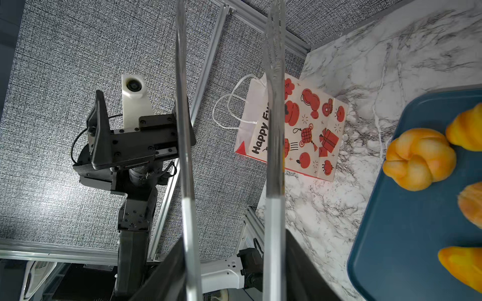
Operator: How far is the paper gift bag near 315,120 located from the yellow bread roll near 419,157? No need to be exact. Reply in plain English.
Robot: The distance separating the paper gift bag near 315,120 and the yellow bread roll near 419,157 is roughly 201 mm.
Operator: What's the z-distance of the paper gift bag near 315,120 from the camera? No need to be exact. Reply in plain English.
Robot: From the lens, the paper gift bag near 315,120 is about 434 mm away.
